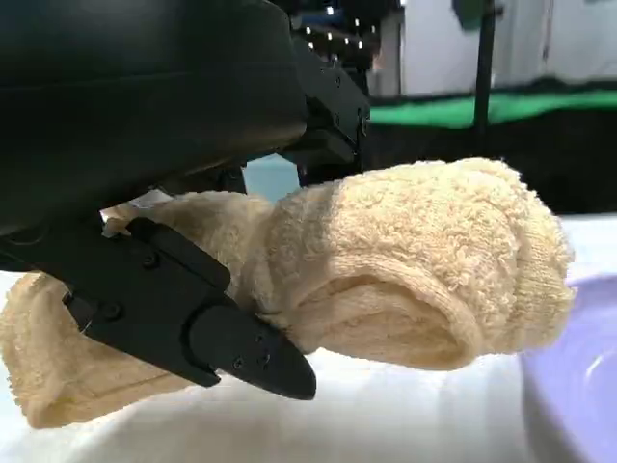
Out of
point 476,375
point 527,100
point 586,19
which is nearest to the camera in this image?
point 476,375

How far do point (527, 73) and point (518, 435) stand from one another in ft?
5.70

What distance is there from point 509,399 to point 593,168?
636 mm

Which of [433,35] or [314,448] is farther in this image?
[433,35]

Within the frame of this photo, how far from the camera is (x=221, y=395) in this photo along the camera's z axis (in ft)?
0.65

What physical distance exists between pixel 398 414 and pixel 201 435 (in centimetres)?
9.1

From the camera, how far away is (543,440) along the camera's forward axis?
0.15m

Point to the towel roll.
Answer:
[415,270]

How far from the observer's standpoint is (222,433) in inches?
6.82

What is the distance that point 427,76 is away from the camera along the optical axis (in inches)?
58.81

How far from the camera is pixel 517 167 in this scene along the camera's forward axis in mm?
706

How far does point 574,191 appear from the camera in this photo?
661 mm

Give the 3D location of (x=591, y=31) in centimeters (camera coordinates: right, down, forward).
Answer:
(102.3, -74.6, 138.3)

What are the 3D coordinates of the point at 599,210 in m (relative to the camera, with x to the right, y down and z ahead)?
(0.489, -0.038, 0.643)

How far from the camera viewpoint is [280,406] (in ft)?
0.61

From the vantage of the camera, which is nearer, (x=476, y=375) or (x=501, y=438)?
(x=501, y=438)

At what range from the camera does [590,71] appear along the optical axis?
1.41 m

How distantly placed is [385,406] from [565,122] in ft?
2.25
